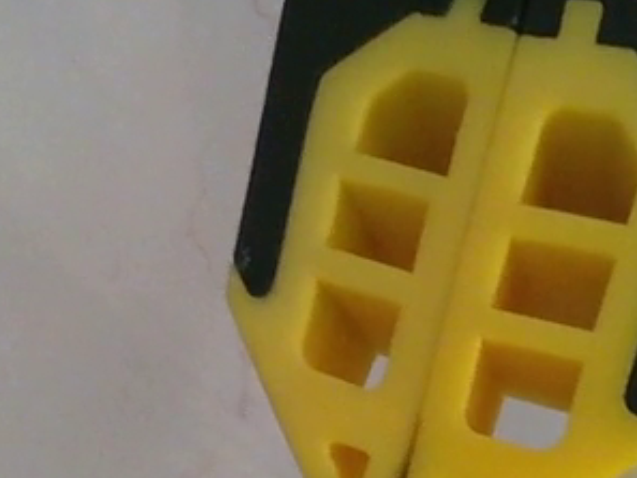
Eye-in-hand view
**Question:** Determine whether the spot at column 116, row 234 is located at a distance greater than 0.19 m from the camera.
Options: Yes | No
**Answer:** Yes

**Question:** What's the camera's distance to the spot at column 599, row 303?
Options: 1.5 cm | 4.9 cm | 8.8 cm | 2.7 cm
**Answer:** 8.8 cm

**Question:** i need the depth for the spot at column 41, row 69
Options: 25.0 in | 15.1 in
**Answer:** 15.1 in

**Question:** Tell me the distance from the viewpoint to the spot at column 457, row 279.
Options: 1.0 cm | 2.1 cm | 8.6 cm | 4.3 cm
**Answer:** 8.6 cm

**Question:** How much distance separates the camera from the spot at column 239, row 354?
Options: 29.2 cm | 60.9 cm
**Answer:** 29.2 cm

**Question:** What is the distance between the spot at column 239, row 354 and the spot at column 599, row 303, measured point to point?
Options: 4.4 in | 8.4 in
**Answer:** 8.4 in

